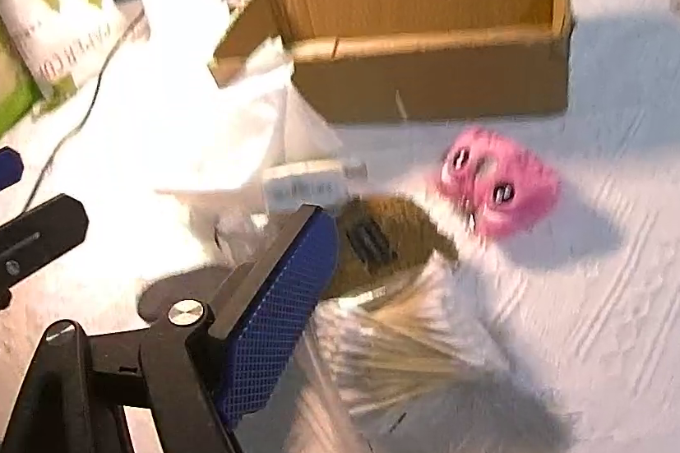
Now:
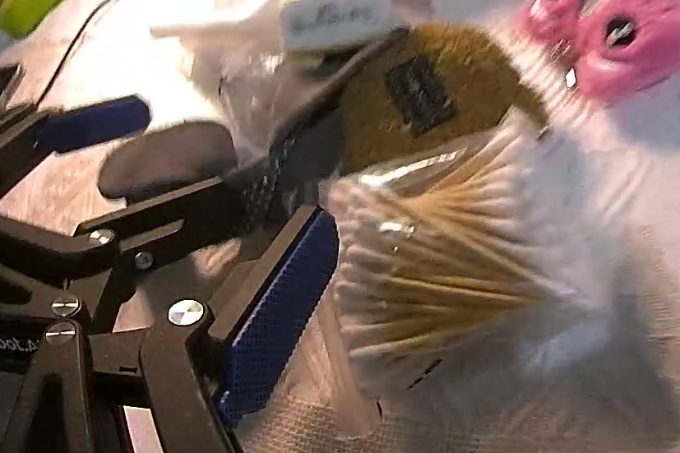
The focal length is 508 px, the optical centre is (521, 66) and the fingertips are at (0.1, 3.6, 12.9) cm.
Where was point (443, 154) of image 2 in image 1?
[392, 283]
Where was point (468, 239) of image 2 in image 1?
[416, 336]
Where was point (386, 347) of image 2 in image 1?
[371, 407]
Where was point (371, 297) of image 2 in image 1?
[358, 376]
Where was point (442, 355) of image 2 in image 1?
[407, 410]
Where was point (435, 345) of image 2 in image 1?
[403, 403]
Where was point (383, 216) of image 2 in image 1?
[359, 325]
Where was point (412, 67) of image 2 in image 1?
[364, 226]
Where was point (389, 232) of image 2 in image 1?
[366, 335]
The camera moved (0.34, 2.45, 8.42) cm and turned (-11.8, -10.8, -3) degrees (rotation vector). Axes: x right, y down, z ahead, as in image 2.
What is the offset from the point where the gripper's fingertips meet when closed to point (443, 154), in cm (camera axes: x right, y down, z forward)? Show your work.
Match in image 1: (392, 283)
Lens distortion: too large to triangulate
Estimated depth ≈ 15.1 cm
Right of the camera = (x - centre x) × depth / focal length = (443 - 521) × 15.1 / 508 = -2.3 cm
Down from the camera = (y - centre y) × depth / focal length = (154 - 66) × 15.1 / 508 = 2.6 cm
Offset = (right, down, depth) - fingertips = (-2.3, 2.6, 15.1) - (0.1, 3.6, 12.9) = (-2.4, -1.0, 2.2) cm
Would the fingertips close on that exact spot? no
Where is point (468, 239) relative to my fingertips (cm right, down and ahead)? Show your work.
Match in image 1: (416, 336)
Lens distortion: too large to triangulate
Estimated depth ≈ 12.7 cm
Right of the camera ≈ -1.4 cm
Down from the camera ≈ 4.5 cm
Offset = (right, down, depth) - fingertips = (-1.4, 4.5, 12.7) - (0.1, 3.6, 12.9) = (-1.5, 0.9, -0.2) cm
Would the fingertips close on that exact spot? yes
